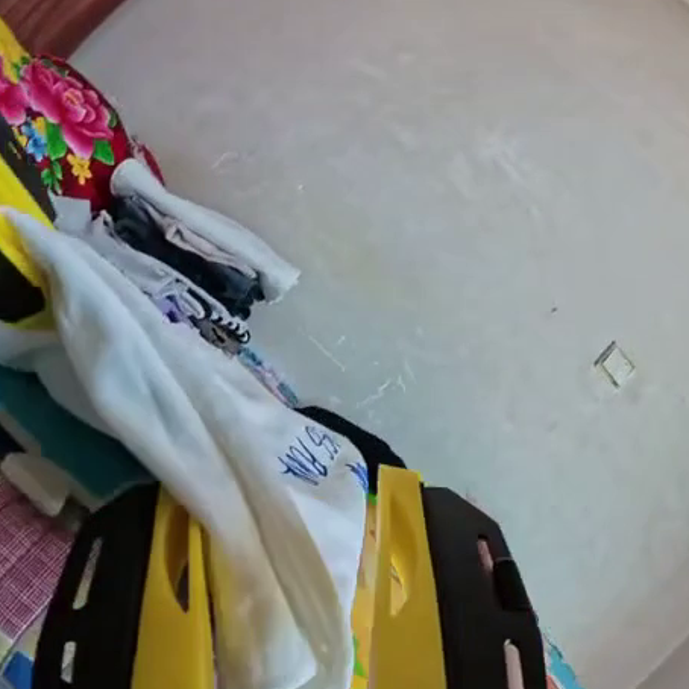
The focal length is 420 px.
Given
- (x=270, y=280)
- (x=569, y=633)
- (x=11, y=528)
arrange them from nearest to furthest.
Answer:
(x=11, y=528) → (x=270, y=280) → (x=569, y=633)

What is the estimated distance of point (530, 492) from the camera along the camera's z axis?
1.222 metres

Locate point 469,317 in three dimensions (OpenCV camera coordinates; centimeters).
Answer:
(36.1, -8.7, 124.0)

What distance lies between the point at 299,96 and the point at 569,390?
121.4 centimetres

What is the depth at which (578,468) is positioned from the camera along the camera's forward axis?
122.5 cm

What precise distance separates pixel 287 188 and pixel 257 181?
0.095m

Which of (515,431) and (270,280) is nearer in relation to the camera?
(270,280)

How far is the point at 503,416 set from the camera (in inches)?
48.37

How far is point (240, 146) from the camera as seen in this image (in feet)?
4.173

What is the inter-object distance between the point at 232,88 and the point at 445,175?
0.720m

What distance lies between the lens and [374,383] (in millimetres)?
1227

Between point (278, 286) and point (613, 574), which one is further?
point (613, 574)

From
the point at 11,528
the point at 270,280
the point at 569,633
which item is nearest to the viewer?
the point at 11,528

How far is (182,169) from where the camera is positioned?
1262mm

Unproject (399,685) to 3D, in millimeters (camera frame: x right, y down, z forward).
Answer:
(11, 52, 52)

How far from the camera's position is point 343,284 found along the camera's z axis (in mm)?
1242

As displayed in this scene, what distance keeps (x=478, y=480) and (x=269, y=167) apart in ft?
3.693

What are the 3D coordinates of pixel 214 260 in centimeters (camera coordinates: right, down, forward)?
(-25.3, -17.7, 84.0)

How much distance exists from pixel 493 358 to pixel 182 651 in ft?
4.167

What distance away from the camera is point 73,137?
81.2 cm

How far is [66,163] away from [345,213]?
0.748 metres

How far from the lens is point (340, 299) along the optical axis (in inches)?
48.79
